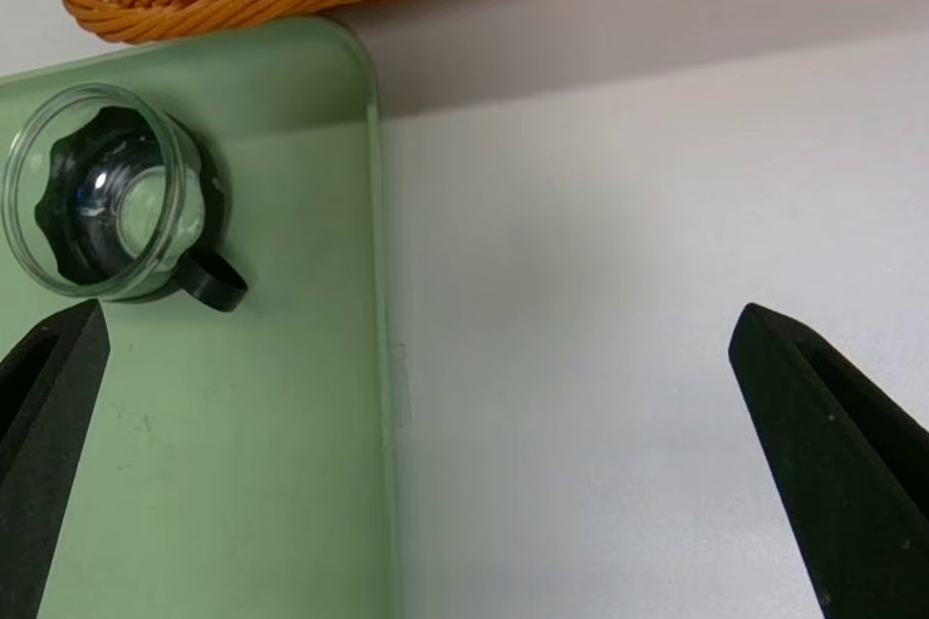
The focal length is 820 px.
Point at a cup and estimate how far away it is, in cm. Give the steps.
Location: (113, 183)
Edge pixels: (4, 182), (227, 203)
Apparent size = √((227 - 4)² + (203 - 182)²) = 224 px
Actual size ≈ 8.4 cm
Depth = focal length · actual size / apparent size = 820 · 8.4 / 224 = 30.8 cm
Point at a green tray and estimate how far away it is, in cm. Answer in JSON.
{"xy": [219, 598], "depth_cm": 32.6}
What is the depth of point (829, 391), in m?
0.094
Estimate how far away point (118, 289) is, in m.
0.290
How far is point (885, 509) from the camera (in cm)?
8.0
